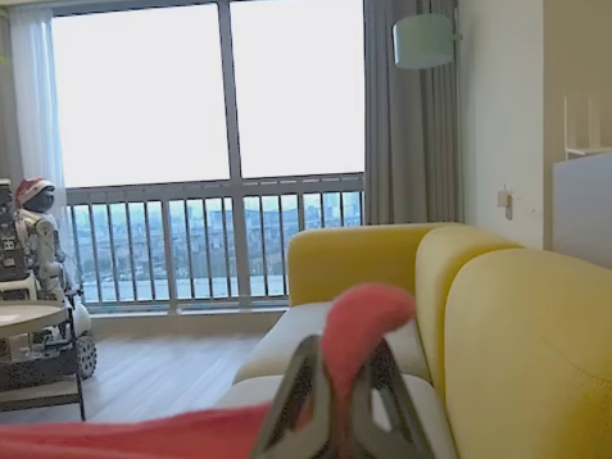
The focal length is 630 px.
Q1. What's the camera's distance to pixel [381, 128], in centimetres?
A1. 377.8 centimetres

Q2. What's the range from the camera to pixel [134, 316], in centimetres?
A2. 415.9 centimetres

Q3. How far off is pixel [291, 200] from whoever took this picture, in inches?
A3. 160.0 inches

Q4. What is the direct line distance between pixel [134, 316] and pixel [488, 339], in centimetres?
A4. 351.6 centimetres

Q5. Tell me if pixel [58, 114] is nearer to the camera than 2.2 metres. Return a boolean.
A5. False

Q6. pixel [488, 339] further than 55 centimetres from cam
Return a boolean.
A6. True

